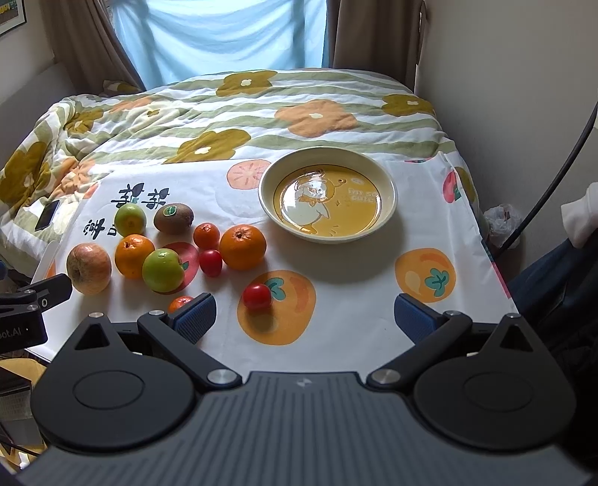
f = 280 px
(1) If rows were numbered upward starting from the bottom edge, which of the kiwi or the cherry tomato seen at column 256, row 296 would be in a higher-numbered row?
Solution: the kiwi
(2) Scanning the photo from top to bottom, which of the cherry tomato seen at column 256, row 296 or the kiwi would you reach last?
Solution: the cherry tomato
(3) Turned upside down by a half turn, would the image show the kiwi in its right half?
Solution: yes
